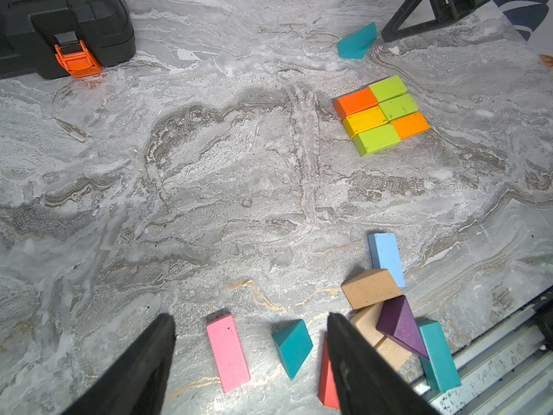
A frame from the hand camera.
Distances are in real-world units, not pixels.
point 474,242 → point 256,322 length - 314 millimeters
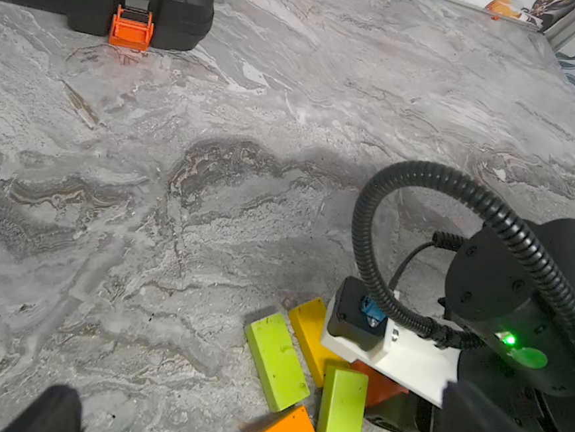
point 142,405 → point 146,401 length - 3 millimeters
